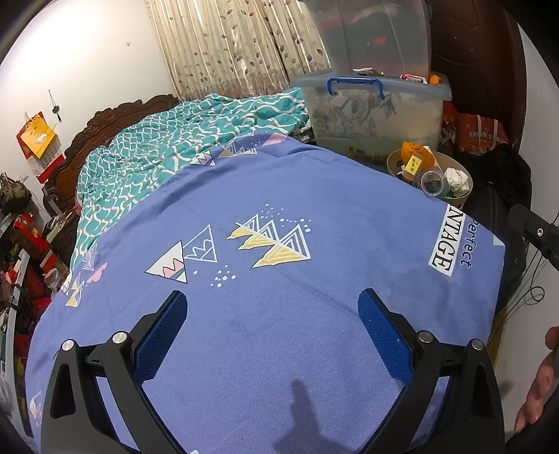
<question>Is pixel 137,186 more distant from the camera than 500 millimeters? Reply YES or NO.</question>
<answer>YES</answer>
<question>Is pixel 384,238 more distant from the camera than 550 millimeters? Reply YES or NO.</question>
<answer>NO</answer>
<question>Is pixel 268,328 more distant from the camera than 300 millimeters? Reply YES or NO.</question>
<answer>NO</answer>
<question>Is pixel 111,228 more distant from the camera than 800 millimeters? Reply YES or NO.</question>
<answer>NO</answer>
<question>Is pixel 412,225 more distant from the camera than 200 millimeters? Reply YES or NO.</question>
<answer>YES</answer>
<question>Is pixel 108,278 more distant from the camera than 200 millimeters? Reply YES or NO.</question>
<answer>YES</answer>
